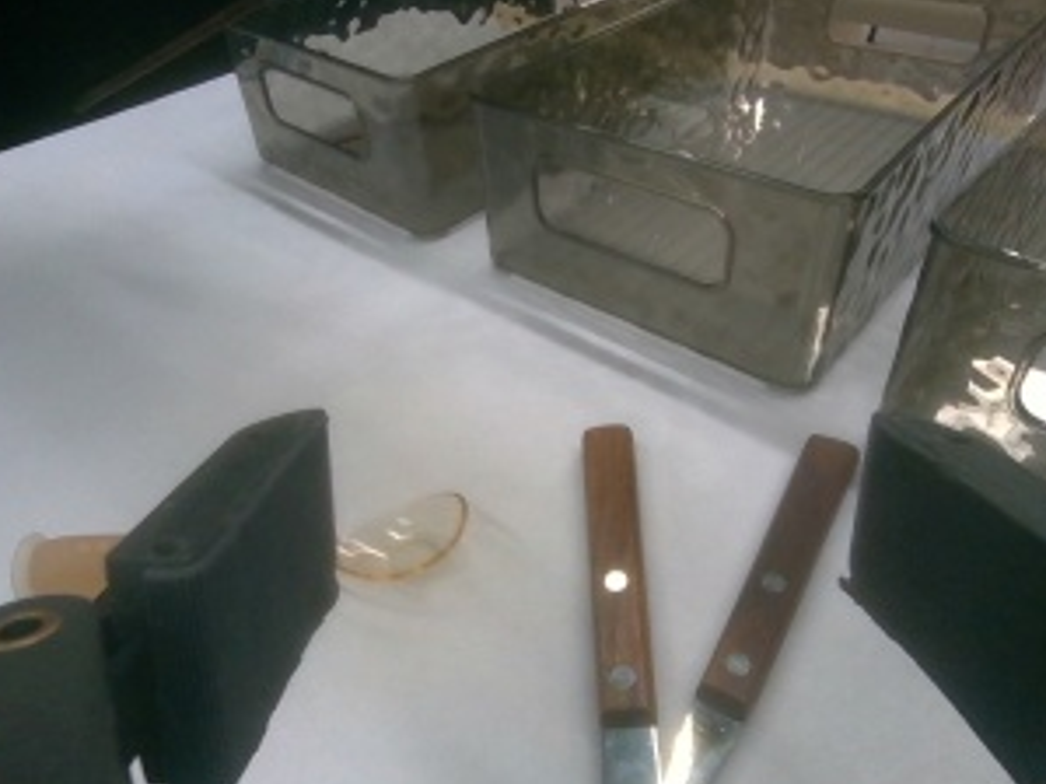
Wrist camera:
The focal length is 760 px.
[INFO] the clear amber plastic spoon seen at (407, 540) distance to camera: 23.1 centimetres
